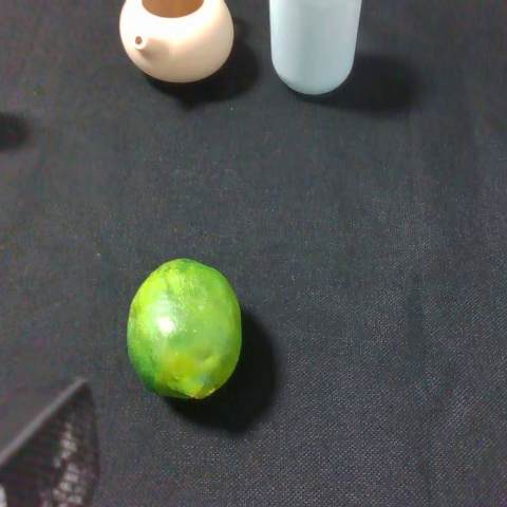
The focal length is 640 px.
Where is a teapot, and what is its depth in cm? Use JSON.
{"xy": [176, 39], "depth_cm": 48.1}
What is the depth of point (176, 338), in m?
0.337
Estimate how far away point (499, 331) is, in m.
0.416
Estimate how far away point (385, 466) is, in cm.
36.3
